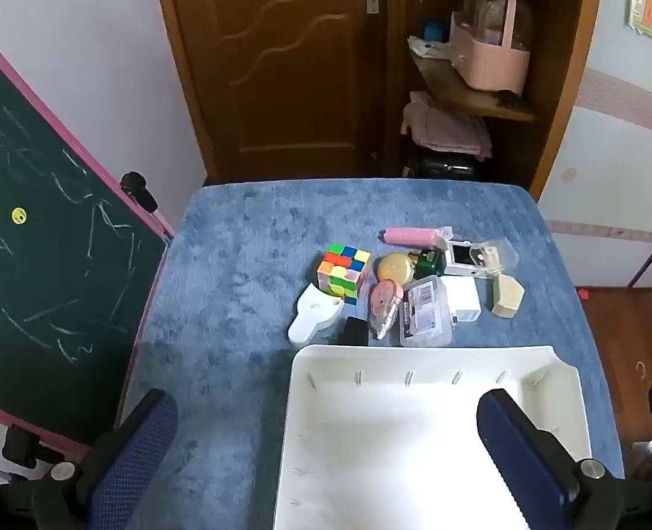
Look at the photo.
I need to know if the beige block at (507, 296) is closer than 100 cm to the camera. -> Yes
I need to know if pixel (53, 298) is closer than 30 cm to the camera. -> No
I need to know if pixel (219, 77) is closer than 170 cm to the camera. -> Yes
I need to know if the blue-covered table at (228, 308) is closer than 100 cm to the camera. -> Yes
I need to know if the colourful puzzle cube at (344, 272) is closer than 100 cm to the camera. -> Yes
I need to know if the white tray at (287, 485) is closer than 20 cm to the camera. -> No
